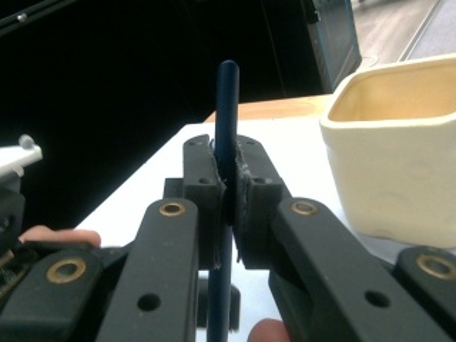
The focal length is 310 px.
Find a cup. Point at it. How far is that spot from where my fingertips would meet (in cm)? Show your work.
Where the fingertips would meet: pixel (222, 188), depth ≈ 11.2 cm
Cup: pixel (402, 126), depth ≈ 17.1 cm
Ahead = object depth - fingertip depth = 17.1 - 11.2 = 5.9 cm
Right of the fingertips ≈ 10.5 cm
Down from the fingertips ≈ -3.1 cm
Distance = √(ahead² + right² + down²) = √(5.9² + 10.5² + (-3.1)²) = 12.4 cm
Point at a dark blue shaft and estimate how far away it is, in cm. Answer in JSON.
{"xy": [225, 118], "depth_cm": 10.2}
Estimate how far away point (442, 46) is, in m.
1.738
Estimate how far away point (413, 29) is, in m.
2.067
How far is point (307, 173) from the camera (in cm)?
34.7
